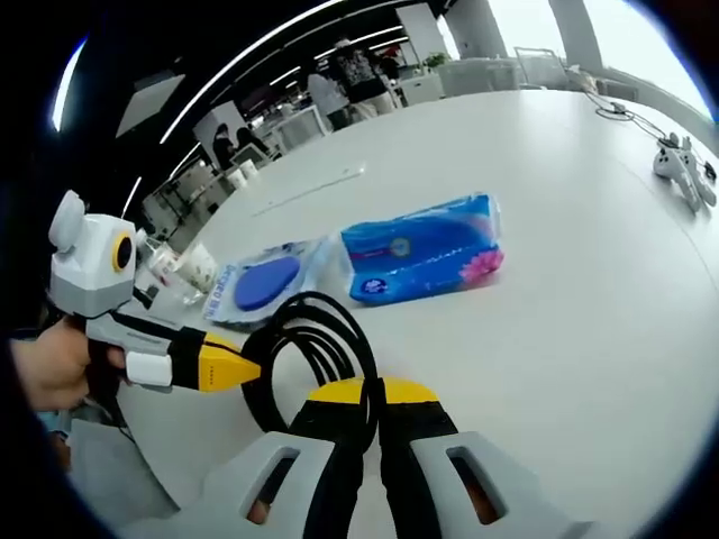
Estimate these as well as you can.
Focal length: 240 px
Pixel (x=362, y=216) sits 30.0cm from the camera.
Weighing pixel (x=536, y=180) against pixel (x=363, y=184) for camera distance, the nearer is pixel (x=536, y=180).
Of pixel (x=536, y=319) and pixel (x=402, y=198), the one in front from the camera's view is pixel (x=536, y=319).
In this photo, of pixel (x=458, y=229) and pixel (x=266, y=257), the one closer to the camera is pixel (x=458, y=229).
